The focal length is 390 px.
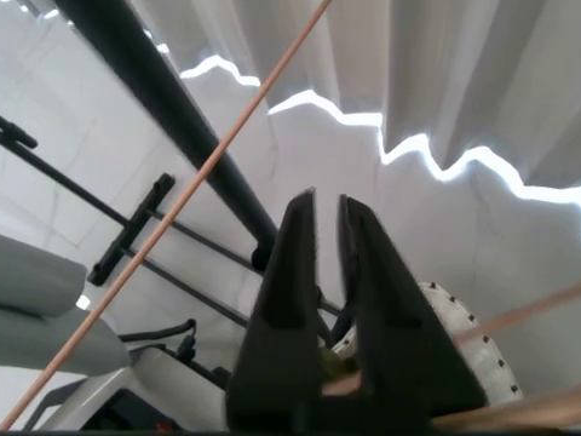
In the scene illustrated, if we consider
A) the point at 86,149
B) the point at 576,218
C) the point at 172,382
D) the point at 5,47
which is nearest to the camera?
the point at 172,382

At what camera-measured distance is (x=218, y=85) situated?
4.586 feet

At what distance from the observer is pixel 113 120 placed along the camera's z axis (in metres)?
1.447

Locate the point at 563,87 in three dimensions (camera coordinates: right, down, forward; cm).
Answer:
(53.3, -25.4, 74.5)

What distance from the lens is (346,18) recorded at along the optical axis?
2.905ft

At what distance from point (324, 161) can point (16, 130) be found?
784mm

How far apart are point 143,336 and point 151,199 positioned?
16.70 inches

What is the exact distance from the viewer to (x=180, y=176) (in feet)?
4.249

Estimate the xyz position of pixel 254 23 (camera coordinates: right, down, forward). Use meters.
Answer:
(-0.094, -0.519, 1.039)

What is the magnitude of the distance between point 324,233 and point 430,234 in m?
0.291

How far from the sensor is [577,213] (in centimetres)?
99.0

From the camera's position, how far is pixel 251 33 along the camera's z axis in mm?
1066

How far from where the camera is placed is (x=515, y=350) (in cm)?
92.7

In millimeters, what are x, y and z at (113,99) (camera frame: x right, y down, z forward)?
(-670, -448, 1482)

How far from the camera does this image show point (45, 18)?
172.5cm

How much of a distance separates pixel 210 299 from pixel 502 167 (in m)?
0.887

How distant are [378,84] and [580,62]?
0.455 metres

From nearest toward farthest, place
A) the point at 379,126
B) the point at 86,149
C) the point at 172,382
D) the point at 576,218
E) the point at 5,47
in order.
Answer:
the point at 172,382, the point at 576,218, the point at 379,126, the point at 86,149, the point at 5,47

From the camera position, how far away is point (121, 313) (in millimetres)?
1156

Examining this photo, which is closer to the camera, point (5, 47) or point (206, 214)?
point (206, 214)

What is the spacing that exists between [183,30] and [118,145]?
46.0 cm

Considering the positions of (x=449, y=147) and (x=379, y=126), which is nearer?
(x=449, y=147)

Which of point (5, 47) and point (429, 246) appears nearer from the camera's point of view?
point (429, 246)
